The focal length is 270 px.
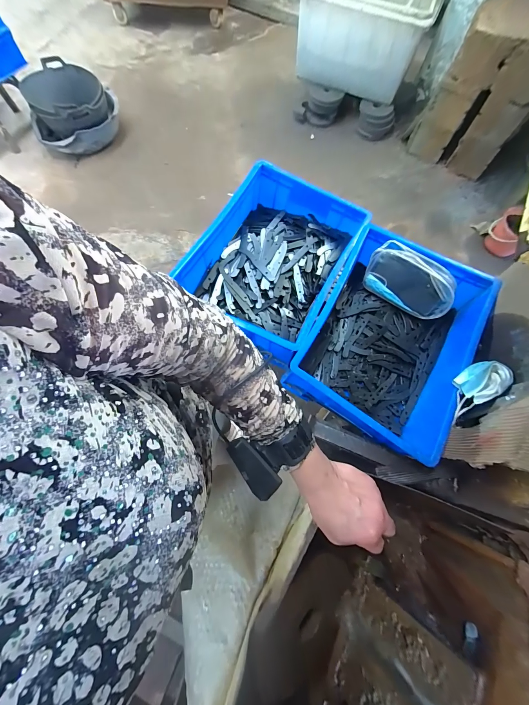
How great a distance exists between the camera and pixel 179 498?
0.18 m

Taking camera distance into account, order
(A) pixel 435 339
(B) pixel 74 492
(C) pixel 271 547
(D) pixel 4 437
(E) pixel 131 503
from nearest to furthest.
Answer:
(D) pixel 4 437 < (B) pixel 74 492 < (E) pixel 131 503 < (C) pixel 271 547 < (A) pixel 435 339

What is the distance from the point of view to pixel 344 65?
170.8 cm

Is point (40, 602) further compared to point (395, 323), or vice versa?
point (395, 323)

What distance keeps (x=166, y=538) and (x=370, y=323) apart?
0.61 m

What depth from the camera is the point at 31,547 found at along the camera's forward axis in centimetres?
12.3

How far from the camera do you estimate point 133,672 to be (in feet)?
0.55

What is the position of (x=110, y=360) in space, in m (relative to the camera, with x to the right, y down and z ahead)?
(-0.097, 0.005, 0.172)

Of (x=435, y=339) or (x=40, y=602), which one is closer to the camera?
(x=40, y=602)

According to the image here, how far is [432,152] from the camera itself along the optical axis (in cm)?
170.5

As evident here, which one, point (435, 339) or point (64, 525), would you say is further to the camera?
point (435, 339)

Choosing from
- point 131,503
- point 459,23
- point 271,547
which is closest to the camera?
point 131,503

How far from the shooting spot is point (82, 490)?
140 millimetres

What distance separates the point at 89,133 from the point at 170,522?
2.23m

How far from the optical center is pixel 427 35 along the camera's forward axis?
1809 mm

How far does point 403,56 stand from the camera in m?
1.56

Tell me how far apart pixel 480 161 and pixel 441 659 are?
223.0 centimetres

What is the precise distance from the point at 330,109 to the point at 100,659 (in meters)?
2.53

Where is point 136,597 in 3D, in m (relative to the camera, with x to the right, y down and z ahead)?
(-0.076, 0.146, 0.162)

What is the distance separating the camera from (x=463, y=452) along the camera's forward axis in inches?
16.76

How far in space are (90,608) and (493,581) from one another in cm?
46.2

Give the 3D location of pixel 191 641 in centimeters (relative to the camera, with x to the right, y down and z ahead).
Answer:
(-11.9, 46.8, 44.1)

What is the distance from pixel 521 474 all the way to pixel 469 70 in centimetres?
199.0
